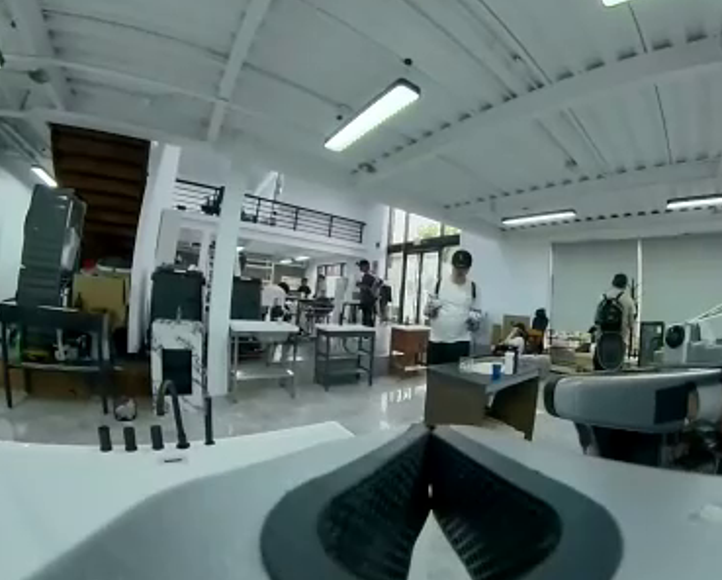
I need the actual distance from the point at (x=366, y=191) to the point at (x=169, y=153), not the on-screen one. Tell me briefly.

Around 2.42 m.

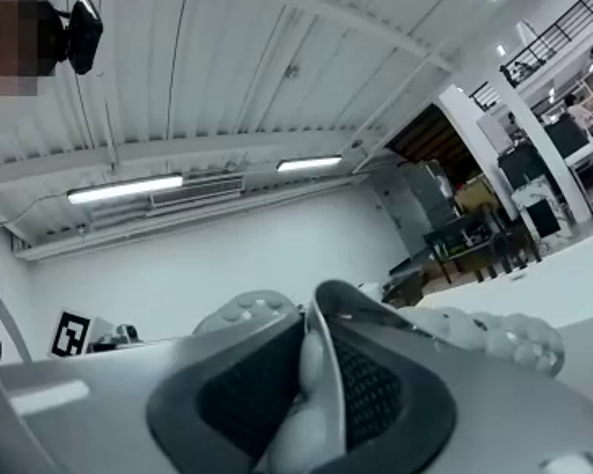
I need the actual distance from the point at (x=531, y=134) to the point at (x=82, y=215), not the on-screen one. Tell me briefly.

Around 5.76 m.

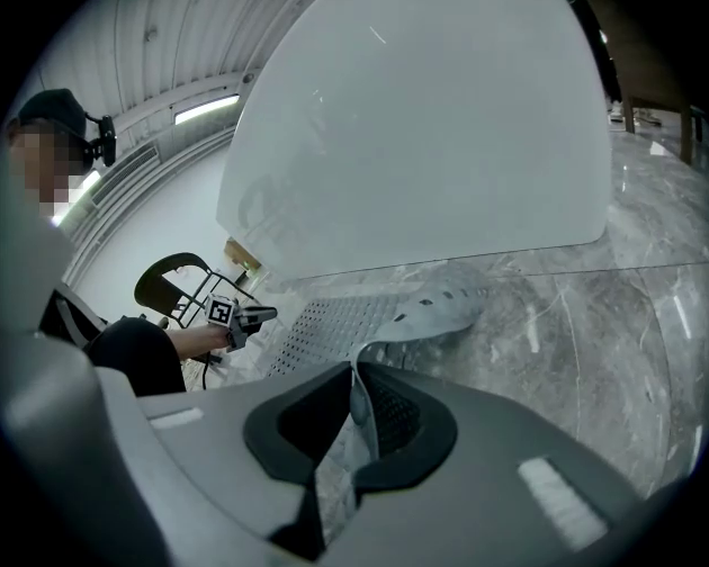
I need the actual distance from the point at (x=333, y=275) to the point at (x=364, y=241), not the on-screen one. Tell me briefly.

Around 0.27 m.

